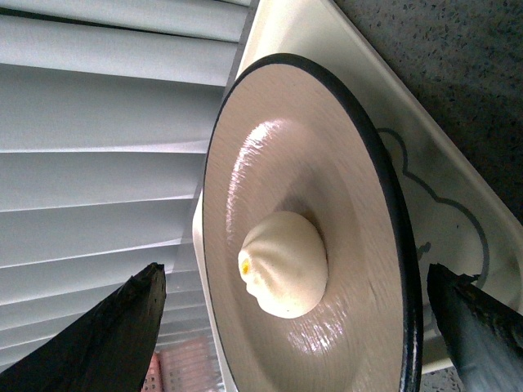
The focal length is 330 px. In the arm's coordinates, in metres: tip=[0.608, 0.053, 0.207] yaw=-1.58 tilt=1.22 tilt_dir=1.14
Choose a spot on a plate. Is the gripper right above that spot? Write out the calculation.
Plate: pixel (297, 146)
Going straight down, the gripper lands at: (376, 260)
Offset right in the picture ≈ -0.072 m
Offset up in the picture ≈ 0.040 m
Picture right, in the arm's axes = (cos(yaw), sin(yaw)) = (cos(-1.58), sin(-1.58)) = (-0.009, -1.000)
Picture up, in the arm's axes = (-sin(yaw), cos(yaw)) = (1.000, -0.009)
Move = offset right × picture right + offset up × picture up = -0.072 × (-0.009, -1.000) + 0.040 × (1.000, -0.009) = (0.041, 0.072) m
Target = tip + move = (0.608, 0.053) + (0.041, 0.072) = (0.649, 0.125) m
Distance to move = √(0.041² + 0.072²) = 0.083 m
Lined up (within 0.02 m)? 0.083 ≥ 0.02, so no
